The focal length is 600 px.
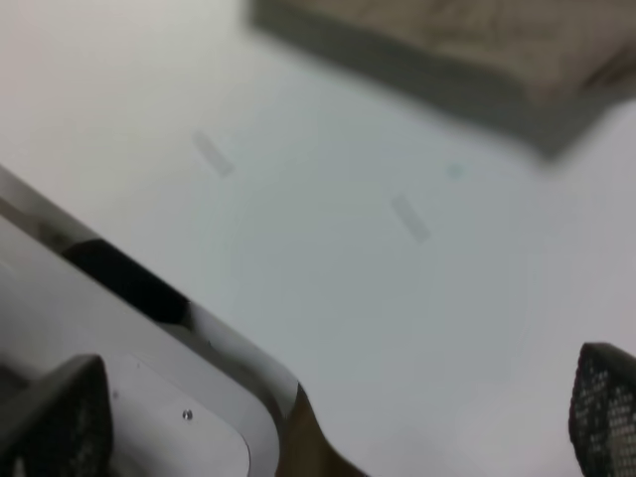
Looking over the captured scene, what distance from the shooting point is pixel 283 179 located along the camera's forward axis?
356 mm

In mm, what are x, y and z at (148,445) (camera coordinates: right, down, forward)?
(-159, 191, 565)

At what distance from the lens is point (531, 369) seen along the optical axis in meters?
0.357

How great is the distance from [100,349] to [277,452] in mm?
188

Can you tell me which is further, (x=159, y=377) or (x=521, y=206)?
(x=159, y=377)

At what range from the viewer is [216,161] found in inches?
14.11

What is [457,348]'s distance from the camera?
35.5cm

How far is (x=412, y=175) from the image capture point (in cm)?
35.2

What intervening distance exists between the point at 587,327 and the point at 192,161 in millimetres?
250

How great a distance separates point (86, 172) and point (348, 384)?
0.201 metres

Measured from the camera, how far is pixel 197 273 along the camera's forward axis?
0.364 metres

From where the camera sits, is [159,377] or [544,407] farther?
[159,377]

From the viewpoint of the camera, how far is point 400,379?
36.1 cm

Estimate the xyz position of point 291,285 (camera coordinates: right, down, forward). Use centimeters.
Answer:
(-1.7, 2.8, 36.0)

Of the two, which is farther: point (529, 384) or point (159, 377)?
point (159, 377)

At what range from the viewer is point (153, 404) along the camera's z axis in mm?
559

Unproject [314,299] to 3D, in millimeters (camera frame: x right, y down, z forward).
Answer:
(-3, 36, 360)

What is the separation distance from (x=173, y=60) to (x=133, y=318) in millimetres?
277

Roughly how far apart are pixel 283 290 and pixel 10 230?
32.4cm

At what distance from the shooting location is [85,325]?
21.85 inches

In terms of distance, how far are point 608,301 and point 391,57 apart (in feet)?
0.617
